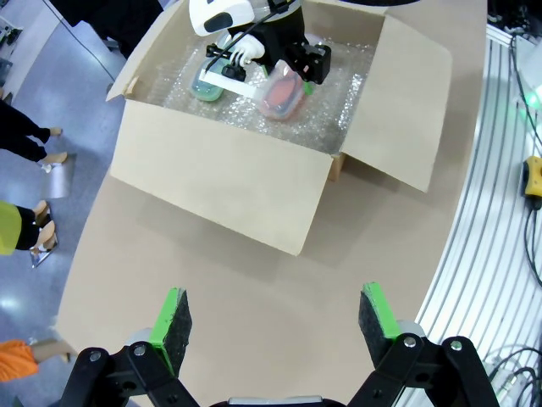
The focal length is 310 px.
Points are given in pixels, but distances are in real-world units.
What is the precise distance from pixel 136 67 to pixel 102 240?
0.315m

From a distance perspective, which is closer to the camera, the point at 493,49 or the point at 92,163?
the point at 493,49

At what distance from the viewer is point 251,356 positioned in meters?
0.418

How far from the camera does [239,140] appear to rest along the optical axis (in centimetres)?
38.0

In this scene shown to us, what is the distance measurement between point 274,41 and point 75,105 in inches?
86.41

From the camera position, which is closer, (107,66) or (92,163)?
(92,163)

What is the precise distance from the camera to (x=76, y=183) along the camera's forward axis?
5.554 feet

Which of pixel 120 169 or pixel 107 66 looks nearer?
pixel 120 169

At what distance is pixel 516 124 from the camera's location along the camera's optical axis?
52.8cm

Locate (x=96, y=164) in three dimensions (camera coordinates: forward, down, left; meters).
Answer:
(1.681, -0.267, 1.076)

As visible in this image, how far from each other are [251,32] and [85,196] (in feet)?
5.729

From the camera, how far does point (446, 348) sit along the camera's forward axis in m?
0.086

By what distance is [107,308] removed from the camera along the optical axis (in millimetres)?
482

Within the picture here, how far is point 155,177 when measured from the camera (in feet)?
1.396

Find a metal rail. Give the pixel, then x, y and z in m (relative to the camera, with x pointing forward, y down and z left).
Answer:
(500, 213), at (0.504, 0.011, -0.468)

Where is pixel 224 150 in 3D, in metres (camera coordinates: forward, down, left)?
(0.388, -0.074, 0.059)

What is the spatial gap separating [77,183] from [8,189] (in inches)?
38.16

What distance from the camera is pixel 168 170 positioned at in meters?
0.418
